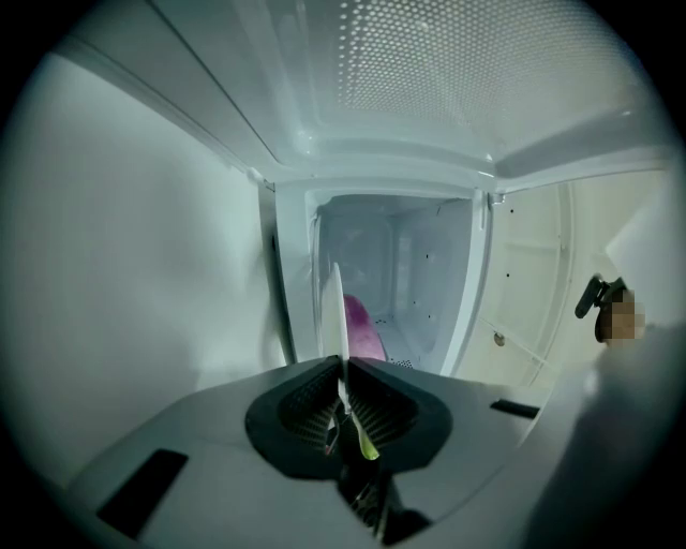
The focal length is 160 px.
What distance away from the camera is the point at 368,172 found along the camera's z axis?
0.112m

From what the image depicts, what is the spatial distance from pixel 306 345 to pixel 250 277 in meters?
0.099

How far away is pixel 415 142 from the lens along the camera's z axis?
3.17 inches

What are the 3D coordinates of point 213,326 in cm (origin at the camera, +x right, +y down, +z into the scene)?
(-8.1, 3.2, 8.2)

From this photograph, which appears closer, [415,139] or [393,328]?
[415,139]

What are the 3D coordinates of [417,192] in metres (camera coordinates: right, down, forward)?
(0.073, -0.082, 0.142)

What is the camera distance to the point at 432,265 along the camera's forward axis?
26.0 centimetres

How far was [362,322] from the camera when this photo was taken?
14.9 centimetres

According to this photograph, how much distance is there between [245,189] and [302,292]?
10.9cm

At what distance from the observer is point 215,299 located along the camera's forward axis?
0.086 meters

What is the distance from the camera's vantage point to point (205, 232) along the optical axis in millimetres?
77

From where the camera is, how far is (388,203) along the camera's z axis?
0.297m

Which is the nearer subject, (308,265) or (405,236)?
(308,265)

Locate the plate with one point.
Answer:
[334, 312]

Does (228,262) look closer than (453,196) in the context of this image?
Yes

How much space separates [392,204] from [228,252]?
0.287 meters

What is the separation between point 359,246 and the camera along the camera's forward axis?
40.0 cm

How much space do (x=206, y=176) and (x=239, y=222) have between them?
0.151 ft
